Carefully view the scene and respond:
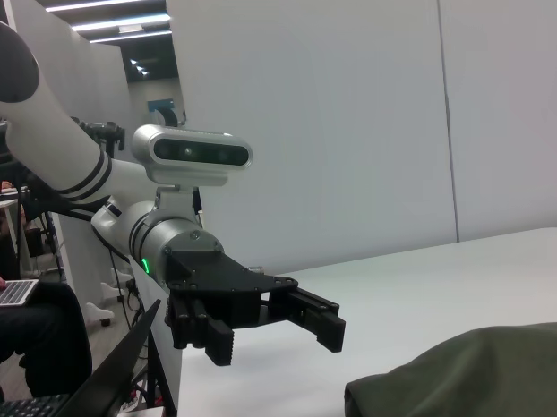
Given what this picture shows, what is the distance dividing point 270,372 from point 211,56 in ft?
1.534

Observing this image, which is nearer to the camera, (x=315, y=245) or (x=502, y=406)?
(x=502, y=406)

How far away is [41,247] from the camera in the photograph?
5.233m

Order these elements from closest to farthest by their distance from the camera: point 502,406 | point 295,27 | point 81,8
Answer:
point 502,406
point 295,27
point 81,8

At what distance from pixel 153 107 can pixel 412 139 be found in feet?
14.399

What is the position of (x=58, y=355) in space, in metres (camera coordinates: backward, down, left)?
(-1.764, 0.473, 0.704)

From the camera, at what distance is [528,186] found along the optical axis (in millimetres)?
880

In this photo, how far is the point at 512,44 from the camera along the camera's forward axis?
0.837 metres

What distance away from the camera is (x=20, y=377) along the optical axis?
2.477m

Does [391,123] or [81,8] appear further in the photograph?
[81,8]

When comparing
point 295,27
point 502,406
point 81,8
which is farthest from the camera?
point 81,8

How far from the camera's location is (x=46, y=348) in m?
1.733

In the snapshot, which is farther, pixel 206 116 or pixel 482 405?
pixel 206 116

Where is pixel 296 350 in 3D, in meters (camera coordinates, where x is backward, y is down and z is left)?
(-0.551, 0.144, -0.019)

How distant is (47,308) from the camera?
1715mm

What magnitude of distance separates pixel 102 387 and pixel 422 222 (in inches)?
20.86

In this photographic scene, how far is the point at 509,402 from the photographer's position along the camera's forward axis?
38.1 centimetres

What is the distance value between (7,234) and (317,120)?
158.11 inches

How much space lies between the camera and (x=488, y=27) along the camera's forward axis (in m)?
0.829

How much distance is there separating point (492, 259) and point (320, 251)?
25.2 cm

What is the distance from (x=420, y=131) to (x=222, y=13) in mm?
346

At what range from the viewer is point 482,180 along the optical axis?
0.873m

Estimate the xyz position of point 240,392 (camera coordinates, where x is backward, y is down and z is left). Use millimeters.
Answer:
(-481, 163, 34)
